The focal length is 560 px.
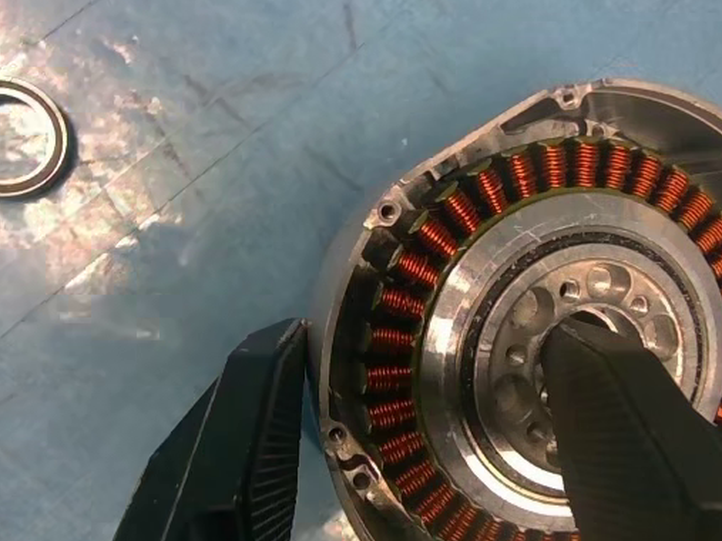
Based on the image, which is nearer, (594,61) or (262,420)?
(262,420)

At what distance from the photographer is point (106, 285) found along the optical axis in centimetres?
10.7

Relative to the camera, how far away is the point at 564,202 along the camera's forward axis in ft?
0.33

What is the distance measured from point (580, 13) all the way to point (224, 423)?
11.9 cm

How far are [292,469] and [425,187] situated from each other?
0.179 feet

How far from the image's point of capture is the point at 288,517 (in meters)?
0.08

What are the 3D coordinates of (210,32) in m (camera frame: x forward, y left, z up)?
(0.109, 0.029, 0.046)

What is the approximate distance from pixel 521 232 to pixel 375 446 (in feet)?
0.15

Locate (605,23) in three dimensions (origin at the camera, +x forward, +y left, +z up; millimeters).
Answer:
(131, -57, 58)

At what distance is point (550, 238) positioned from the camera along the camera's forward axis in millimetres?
98

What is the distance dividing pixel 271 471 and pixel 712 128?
10.3cm

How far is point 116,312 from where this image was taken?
0.11 meters

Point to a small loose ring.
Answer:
[4, 140]

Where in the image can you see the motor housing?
(493,355)

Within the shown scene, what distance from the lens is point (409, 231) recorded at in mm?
100

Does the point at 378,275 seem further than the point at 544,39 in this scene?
No

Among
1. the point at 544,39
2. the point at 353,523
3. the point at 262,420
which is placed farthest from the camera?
the point at 544,39

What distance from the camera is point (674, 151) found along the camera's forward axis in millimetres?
114

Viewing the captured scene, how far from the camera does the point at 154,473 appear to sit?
0.07 meters
